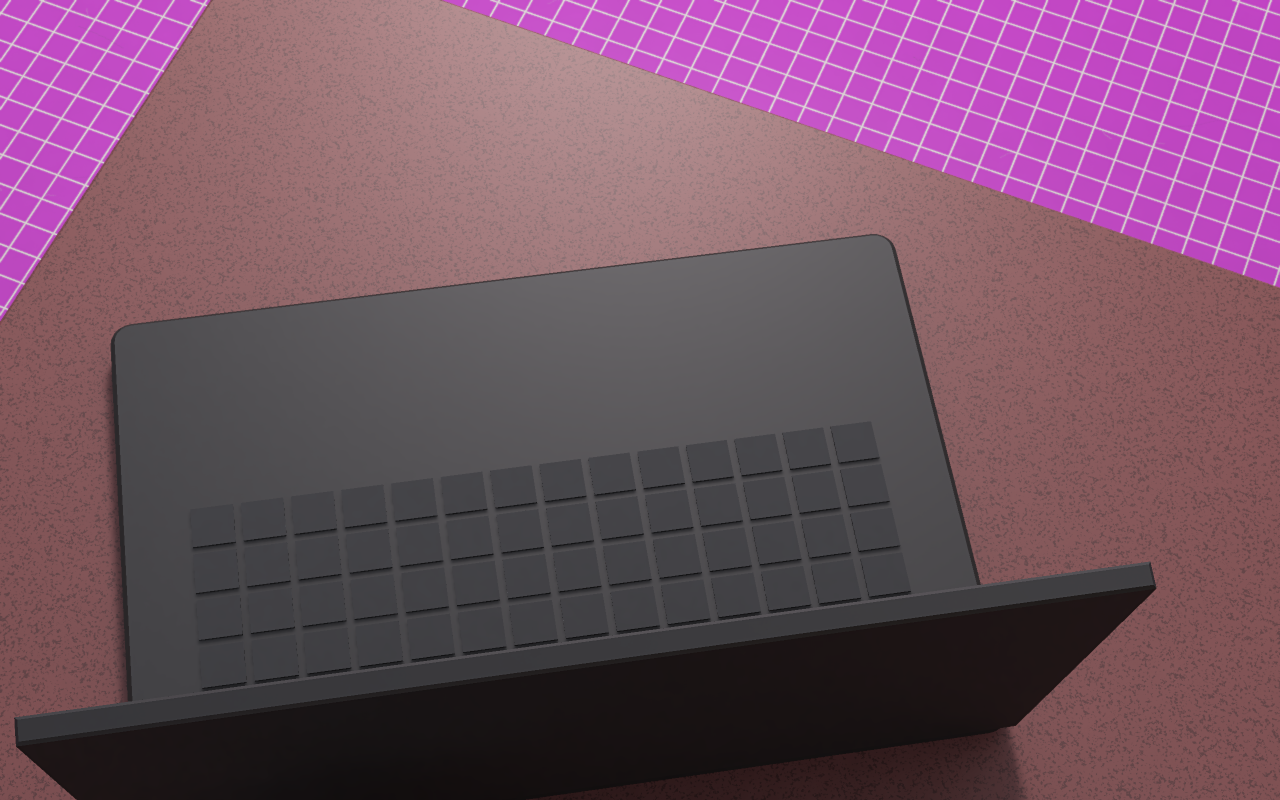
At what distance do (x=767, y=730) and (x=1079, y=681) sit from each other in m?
0.148

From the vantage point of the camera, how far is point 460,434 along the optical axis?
86.4 centimetres

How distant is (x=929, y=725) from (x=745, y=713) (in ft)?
0.329

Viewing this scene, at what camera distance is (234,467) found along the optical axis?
33.68 inches

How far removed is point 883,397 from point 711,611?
11.5 cm

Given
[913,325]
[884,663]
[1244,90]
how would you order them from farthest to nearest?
[1244,90] > [913,325] > [884,663]

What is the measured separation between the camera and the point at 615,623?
0.827m

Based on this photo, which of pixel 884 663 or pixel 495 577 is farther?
pixel 495 577

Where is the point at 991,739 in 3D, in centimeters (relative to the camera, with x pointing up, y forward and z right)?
(-12.4, 82.0, 12.9)

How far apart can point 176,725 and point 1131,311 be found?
0.464 meters

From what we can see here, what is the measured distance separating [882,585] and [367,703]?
275mm

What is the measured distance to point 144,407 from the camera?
0.868m

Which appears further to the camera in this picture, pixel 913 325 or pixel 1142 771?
pixel 913 325

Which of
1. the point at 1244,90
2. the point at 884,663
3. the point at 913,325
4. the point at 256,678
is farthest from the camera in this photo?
the point at 1244,90

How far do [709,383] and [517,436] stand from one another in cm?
7.9

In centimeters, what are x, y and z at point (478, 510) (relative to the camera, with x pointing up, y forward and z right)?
(-4.2, 84.8, -6.1)

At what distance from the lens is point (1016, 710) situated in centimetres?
78.4

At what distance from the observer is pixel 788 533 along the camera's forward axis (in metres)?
0.845

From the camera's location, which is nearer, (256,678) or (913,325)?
(256,678)

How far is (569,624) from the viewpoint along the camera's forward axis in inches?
32.49

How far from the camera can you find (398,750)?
685mm

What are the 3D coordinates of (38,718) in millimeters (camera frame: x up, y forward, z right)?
(-86, 603, -162)

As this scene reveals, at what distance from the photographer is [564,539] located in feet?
2.763
